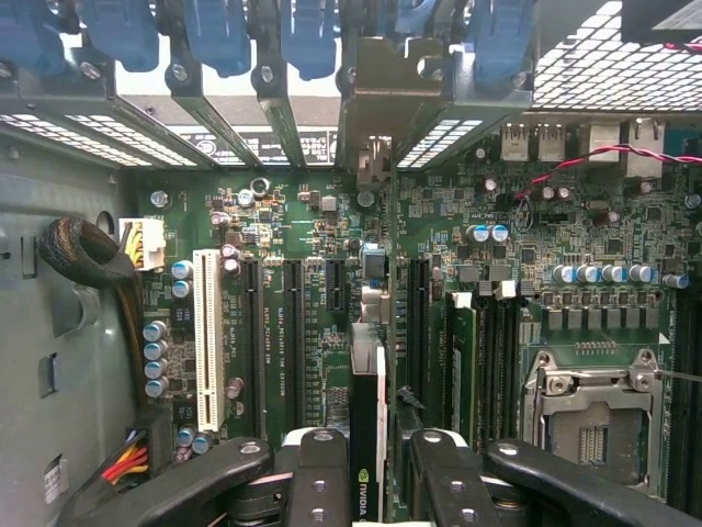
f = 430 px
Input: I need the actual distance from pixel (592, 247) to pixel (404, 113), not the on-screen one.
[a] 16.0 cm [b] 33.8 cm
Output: [a]
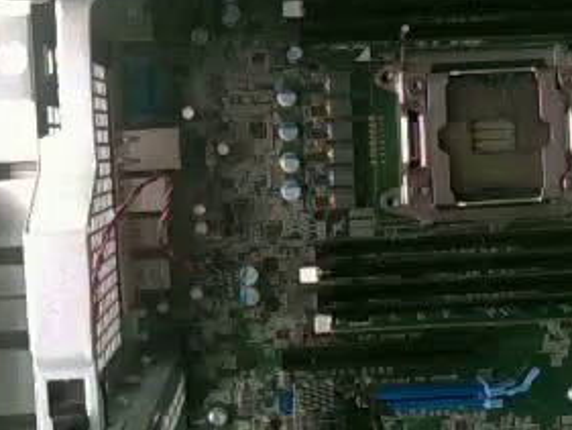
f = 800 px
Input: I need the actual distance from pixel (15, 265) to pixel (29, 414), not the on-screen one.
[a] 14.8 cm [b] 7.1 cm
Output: [b]
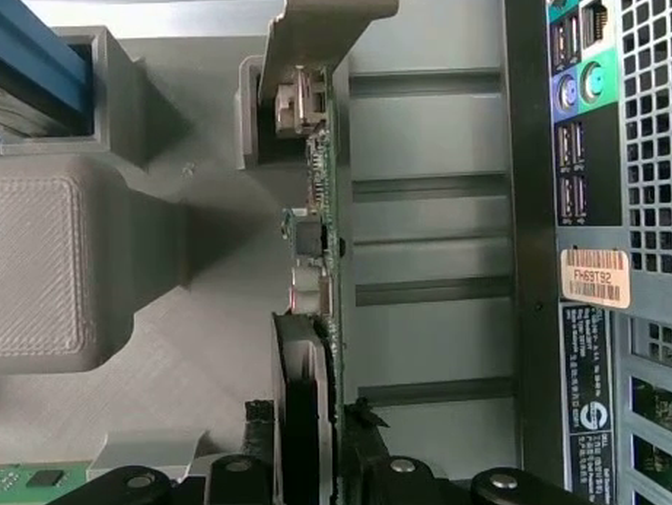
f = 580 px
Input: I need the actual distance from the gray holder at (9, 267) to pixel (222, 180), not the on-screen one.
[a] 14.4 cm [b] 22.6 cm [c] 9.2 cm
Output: [a]
